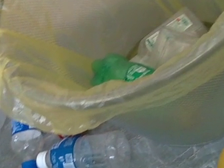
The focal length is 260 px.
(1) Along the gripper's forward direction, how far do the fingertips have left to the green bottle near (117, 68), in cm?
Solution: 24.4 centimetres
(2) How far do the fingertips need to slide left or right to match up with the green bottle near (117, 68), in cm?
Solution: 4.1 centimetres right
